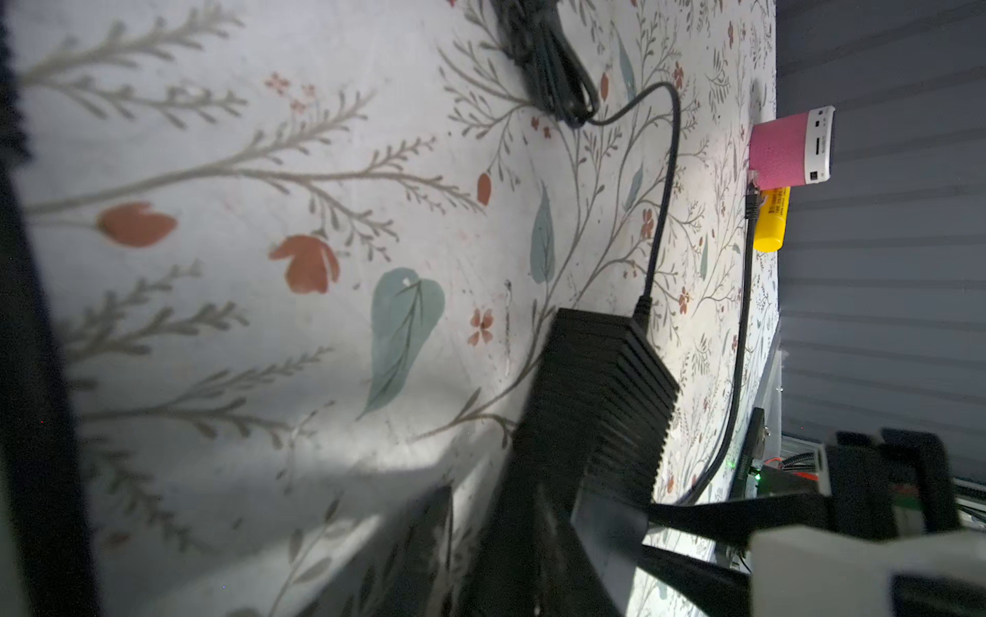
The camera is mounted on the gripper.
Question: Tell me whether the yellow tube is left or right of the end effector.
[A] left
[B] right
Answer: [B] right

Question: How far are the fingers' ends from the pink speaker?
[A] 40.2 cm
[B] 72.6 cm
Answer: [A] 40.2 cm

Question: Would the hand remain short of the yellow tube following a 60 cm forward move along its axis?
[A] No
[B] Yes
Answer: [A] No

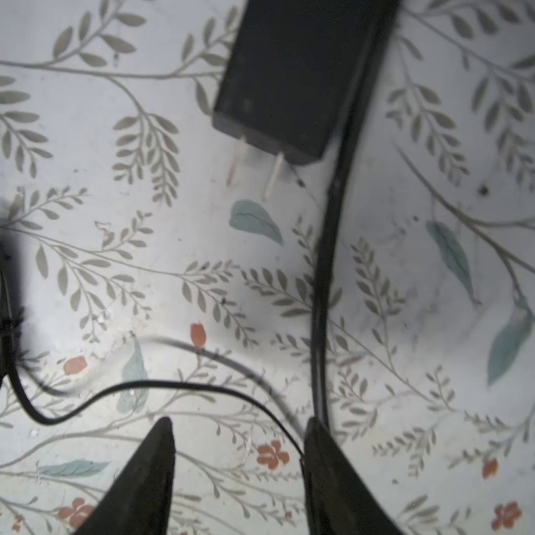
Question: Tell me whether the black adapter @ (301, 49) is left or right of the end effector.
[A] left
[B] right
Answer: [B] right

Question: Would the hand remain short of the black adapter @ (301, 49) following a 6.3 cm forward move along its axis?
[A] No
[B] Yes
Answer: [A] No

